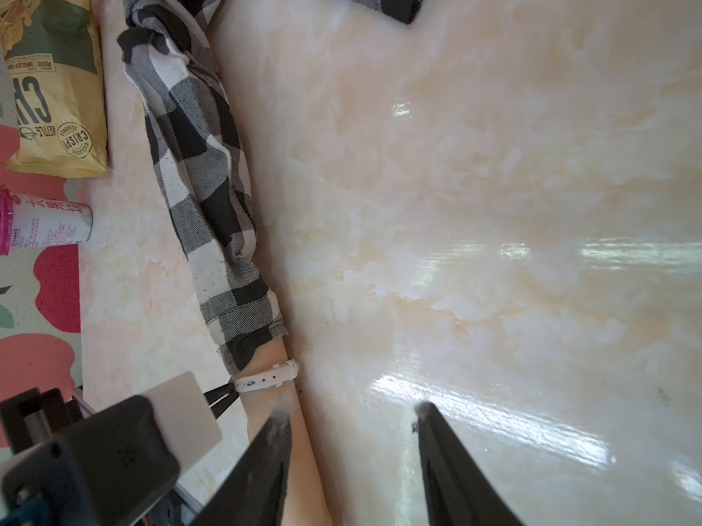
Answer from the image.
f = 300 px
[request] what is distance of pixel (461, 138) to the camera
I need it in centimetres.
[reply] Around 17.2 centimetres.
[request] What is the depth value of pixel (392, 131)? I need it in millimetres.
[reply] Around 194 millimetres.
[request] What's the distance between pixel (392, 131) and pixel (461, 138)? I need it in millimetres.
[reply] Around 45 millimetres.
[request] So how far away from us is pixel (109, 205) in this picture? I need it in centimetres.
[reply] Around 43.2 centimetres.
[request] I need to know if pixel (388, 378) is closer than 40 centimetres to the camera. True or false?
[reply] True.
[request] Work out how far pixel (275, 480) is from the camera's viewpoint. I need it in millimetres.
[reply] Around 85 millimetres.
